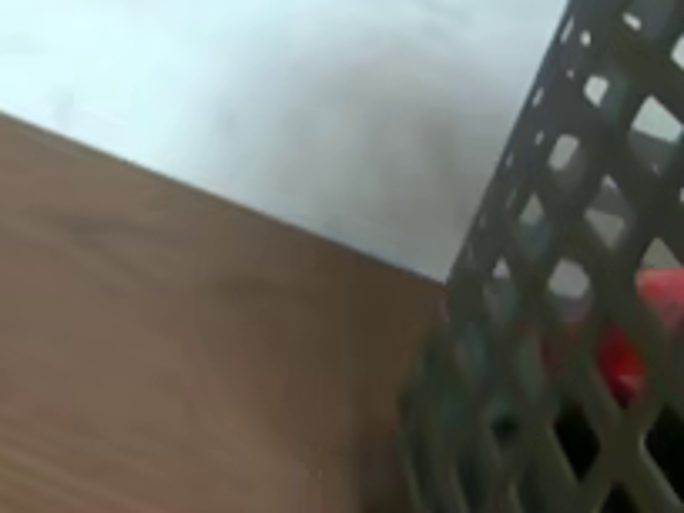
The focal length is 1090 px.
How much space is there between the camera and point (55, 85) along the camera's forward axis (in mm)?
599

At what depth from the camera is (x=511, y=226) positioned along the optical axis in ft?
1.209

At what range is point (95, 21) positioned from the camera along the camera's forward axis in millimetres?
584

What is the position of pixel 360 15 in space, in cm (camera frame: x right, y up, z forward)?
(0.7, 12.7, 59.4)

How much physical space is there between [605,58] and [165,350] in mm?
222

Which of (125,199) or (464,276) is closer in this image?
(464,276)

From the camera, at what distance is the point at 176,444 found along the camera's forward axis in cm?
41.6

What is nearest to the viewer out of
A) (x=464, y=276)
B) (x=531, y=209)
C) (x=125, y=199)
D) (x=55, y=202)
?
(x=531, y=209)

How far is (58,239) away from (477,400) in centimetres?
24.0

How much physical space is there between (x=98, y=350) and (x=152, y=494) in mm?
83

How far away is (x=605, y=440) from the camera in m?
0.280

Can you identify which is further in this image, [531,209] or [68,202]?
[68,202]

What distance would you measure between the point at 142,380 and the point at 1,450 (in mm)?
88

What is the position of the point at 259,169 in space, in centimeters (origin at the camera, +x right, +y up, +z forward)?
(-4.9, 5.0, 63.0)

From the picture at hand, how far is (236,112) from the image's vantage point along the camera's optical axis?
614 millimetres

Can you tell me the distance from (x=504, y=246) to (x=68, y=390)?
170mm

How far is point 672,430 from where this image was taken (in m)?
0.268

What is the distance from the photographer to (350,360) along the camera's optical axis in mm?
538

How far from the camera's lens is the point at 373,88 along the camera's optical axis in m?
0.612

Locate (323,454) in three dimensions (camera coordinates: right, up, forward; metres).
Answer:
(-0.009, -0.082, 0.460)

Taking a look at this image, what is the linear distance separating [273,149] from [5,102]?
155 mm

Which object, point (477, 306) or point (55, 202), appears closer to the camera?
point (477, 306)

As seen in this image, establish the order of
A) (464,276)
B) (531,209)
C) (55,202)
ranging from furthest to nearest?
(55,202) → (464,276) → (531,209)
